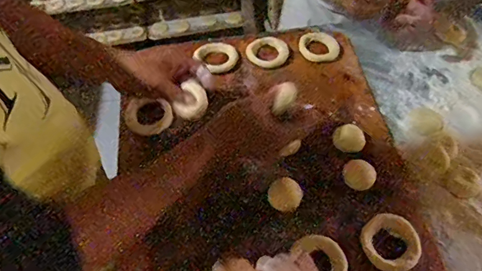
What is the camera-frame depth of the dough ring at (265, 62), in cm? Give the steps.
Edges: (244, 52), (290, 52)
True size across the line of sight ≈ 8.3 cm
Size in pixels = 290 − 244 = 46 px
Focal length ≈ 430 px
Depth = focal length × true size / size in pixels = 430 × 8.3 / 46 = 77.6 cm
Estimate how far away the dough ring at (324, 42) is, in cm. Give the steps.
Edges: (298, 46), (340, 47)
True size across the line of sight ≈ 7.9 cm
Size in pixels = √((340 − 298)² + (47 − 46)²) = 42 px
Depth = focal length × true size / size in pixels = 430 × 7.9 / 42 = 80.9 cm
